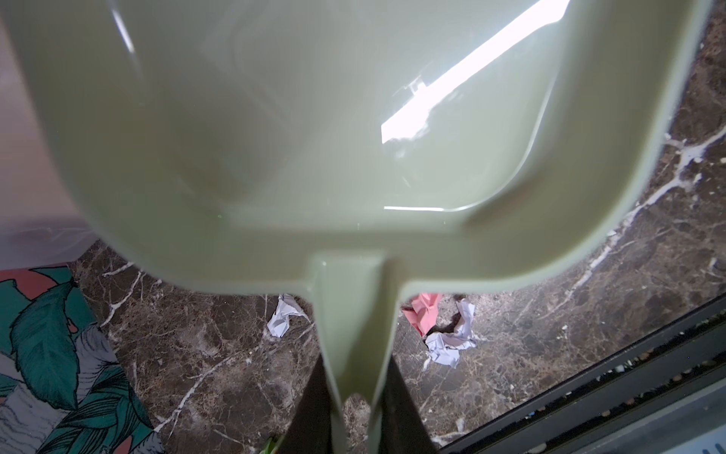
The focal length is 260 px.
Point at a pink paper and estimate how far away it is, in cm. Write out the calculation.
Pixel: (422, 317)
Edge pixels: (411, 324), (441, 298)
Span in pixels = sqrt((441 - 411)^2 + (324 - 298)^2) = 40 px
Real span: about 4.3 cm
Depth = focal length * real span / span in pixels = 260 * 4.3 / 40 = 27.9 cm
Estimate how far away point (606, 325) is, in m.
0.25
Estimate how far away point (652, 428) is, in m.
0.24
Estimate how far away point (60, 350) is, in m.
0.38
